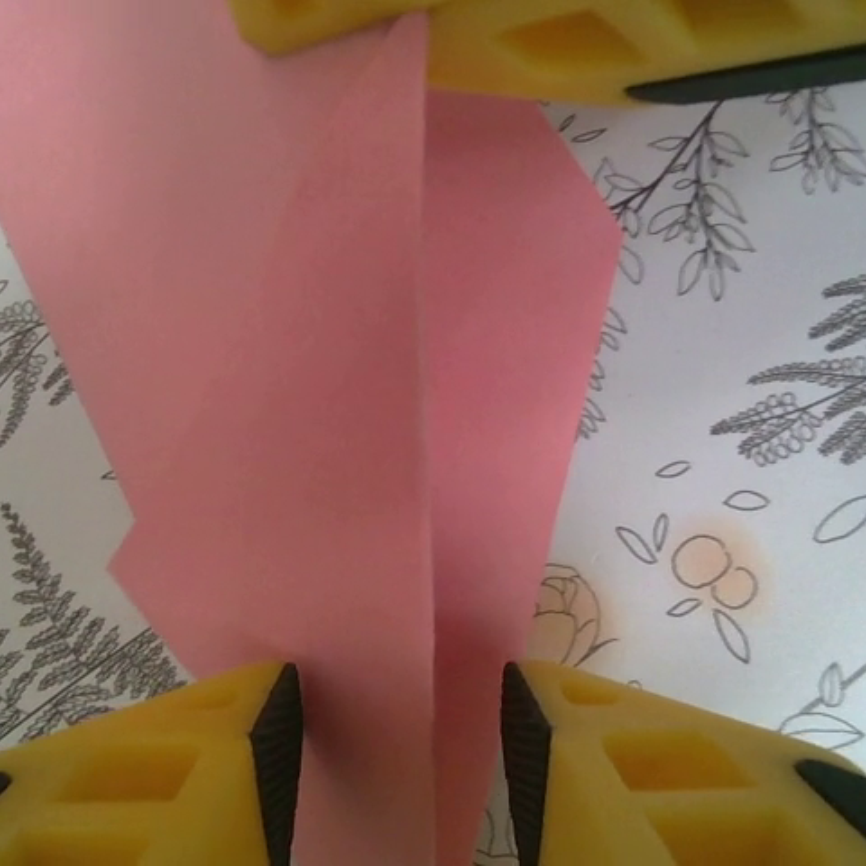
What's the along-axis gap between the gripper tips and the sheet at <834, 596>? 1.7 cm
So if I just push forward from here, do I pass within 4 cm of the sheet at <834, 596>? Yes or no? No
